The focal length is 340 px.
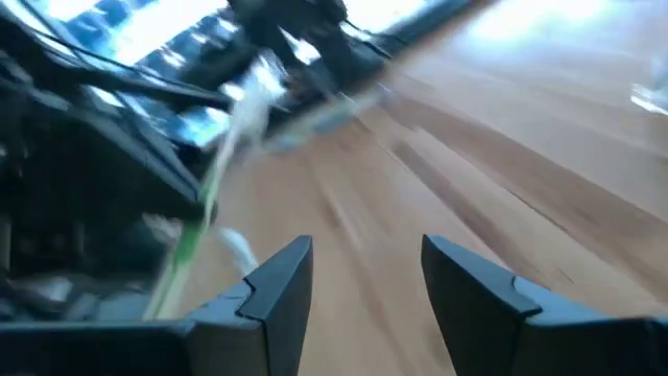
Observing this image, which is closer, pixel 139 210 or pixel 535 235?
pixel 139 210

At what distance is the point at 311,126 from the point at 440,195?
10.62 inches

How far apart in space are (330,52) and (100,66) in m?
0.326

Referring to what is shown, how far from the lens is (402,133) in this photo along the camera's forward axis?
0.398m

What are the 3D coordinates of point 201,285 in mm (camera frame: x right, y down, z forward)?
(-151, 107, 366)

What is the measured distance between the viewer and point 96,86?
45.5cm

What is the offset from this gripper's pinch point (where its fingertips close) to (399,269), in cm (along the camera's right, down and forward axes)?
(3.5, 4.6, 15.5)

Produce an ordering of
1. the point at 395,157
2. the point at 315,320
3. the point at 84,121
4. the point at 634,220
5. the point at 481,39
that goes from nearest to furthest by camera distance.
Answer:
the point at 84,121
the point at 634,220
the point at 315,320
the point at 395,157
the point at 481,39

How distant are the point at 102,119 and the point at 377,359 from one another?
21.2cm

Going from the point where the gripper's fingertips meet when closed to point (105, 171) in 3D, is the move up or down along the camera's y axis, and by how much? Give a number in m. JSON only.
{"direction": "up", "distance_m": 0.026}

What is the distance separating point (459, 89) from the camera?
40.8 centimetres

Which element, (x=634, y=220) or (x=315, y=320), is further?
(x=315, y=320)

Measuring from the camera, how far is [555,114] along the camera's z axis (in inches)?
12.03

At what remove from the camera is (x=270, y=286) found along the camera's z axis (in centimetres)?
6.9

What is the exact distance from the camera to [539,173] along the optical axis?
0.267 m

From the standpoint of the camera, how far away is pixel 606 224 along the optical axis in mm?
215

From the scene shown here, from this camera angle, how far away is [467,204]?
279mm

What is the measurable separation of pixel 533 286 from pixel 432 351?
162 millimetres

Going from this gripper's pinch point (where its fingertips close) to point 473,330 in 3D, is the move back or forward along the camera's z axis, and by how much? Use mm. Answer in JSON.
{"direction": "back", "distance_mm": 35}

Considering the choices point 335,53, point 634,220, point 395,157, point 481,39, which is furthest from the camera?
point 335,53

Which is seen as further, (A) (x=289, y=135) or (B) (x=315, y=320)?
(A) (x=289, y=135)

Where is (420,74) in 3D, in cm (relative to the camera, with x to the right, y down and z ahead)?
(11.3, -16.1, 48.1)

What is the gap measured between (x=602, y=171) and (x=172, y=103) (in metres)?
0.525

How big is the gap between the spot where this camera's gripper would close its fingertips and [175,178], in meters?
0.116

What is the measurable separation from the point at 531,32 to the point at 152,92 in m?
0.519

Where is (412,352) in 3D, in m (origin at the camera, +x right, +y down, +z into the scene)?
(0.046, 0.105, 0.214)

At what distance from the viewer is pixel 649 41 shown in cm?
31.6
